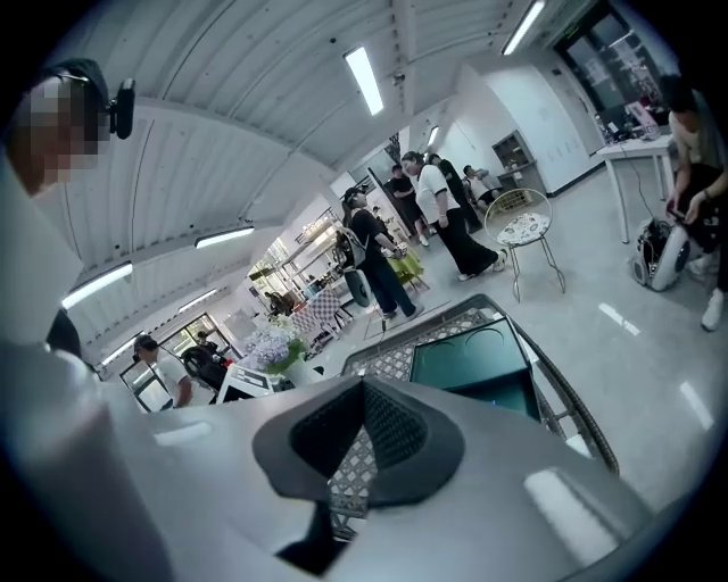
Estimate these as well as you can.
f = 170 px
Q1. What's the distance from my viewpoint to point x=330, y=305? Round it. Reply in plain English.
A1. Roughly 9 ft.

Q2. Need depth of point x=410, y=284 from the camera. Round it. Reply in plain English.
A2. 9 ft from the camera.

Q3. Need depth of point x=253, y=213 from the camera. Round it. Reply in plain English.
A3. 9 ft or so.

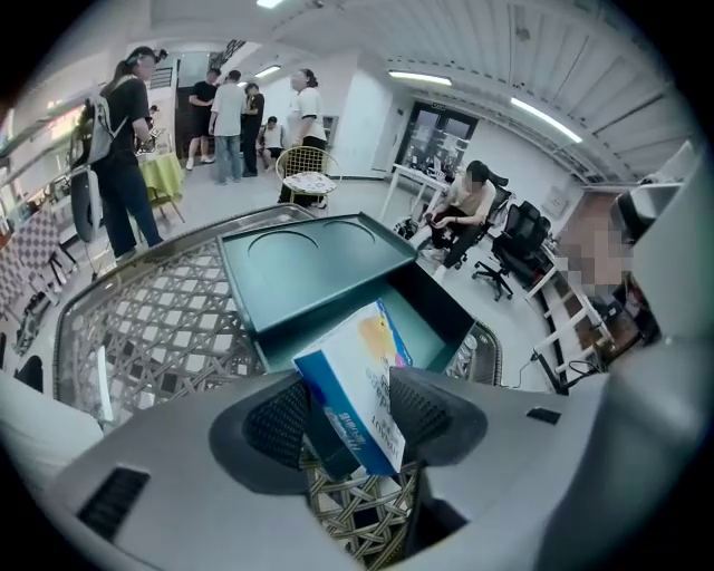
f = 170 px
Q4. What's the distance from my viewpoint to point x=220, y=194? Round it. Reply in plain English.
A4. Roughly 6 ft.

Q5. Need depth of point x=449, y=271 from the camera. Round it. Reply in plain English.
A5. 6 ft from the camera.

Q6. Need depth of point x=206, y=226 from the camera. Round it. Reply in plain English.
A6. 1 ft or so.

